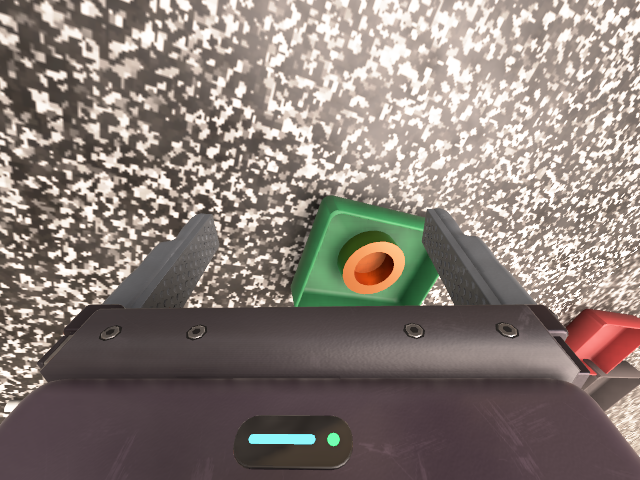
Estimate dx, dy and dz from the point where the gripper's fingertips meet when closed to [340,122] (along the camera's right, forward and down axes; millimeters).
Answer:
(15, 48, -75)

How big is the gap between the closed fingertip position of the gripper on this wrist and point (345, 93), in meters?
0.100

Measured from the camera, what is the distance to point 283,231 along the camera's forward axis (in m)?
0.248

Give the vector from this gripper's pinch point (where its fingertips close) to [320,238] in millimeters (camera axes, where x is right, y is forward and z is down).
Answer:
(1, 60, 6)

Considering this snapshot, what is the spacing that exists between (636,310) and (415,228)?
447 millimetres

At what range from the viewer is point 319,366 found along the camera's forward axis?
0.204 ft

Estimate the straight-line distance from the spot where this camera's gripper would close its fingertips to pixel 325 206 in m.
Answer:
0.065

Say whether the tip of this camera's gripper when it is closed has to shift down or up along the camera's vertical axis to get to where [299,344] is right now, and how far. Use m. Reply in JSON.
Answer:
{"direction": "down", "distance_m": 0.030}

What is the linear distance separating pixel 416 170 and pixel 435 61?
0.247 feet

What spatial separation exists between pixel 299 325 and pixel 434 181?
0.217 m

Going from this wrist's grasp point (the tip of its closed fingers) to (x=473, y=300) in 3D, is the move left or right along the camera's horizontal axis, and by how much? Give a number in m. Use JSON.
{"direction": "right", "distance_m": 0.053}

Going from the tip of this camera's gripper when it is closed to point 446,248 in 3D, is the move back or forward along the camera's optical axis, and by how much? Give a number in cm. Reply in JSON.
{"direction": "back", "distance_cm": 3.5}

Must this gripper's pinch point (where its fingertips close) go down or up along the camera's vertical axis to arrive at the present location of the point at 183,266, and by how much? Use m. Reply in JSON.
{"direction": "down", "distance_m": 0.018}

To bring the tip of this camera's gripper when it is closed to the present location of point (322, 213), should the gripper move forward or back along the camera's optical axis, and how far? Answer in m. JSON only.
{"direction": "forward", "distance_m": 0.065}

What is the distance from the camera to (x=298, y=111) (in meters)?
0.202

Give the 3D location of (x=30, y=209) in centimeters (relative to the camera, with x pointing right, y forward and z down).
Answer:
(-19.0, 20.0, -2.0)

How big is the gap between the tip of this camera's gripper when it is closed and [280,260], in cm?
10.7

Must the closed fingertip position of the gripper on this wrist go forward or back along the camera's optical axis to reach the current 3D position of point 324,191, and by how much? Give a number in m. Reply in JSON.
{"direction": "forward", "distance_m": 0.073}

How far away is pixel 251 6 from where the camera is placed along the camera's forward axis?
168 millimetres

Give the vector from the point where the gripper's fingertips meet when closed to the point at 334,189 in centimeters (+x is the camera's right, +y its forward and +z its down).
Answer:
(1.2, 7.4, -3.3)
